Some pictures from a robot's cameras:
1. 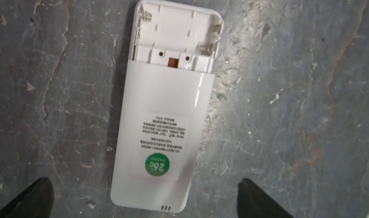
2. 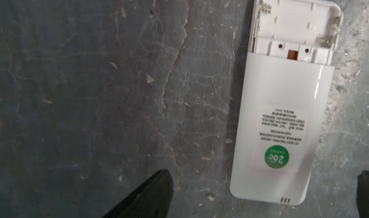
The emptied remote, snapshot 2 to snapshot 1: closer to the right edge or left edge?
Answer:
left edge
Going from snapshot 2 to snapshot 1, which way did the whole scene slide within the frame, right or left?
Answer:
left
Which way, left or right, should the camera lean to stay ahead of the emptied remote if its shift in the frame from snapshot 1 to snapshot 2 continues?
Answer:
right
